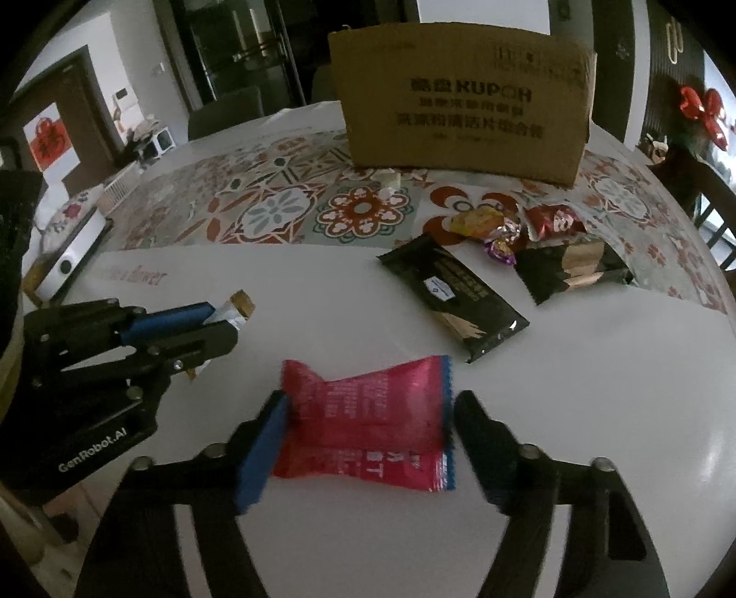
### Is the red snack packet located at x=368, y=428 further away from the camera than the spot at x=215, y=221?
no

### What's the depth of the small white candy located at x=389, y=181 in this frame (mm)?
Looks like 223 mm.

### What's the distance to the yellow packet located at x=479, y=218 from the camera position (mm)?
Roughly 165 mm.

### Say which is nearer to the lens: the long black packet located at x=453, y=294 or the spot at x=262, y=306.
The closer one is the long black packet located at x=453, y=294.

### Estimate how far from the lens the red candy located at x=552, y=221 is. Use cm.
I'd estimate 16.2 cm.

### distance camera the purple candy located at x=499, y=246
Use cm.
It's 16.1 cm away.

